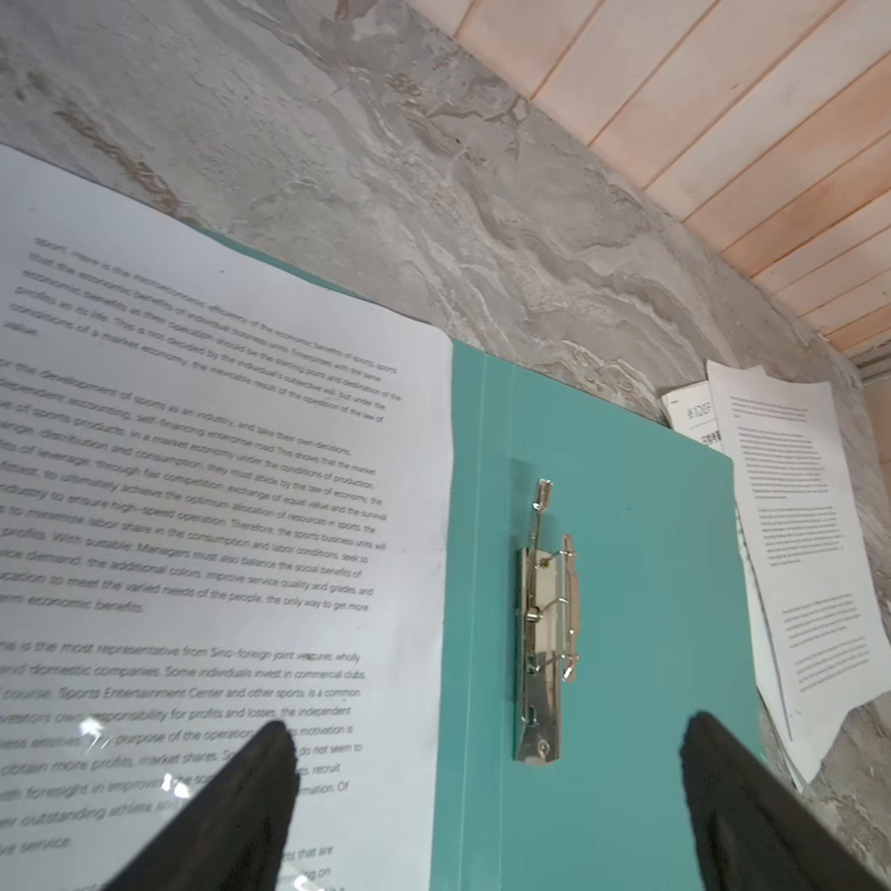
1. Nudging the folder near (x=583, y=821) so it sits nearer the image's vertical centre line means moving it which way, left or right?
left
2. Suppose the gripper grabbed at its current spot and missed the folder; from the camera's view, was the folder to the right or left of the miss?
right
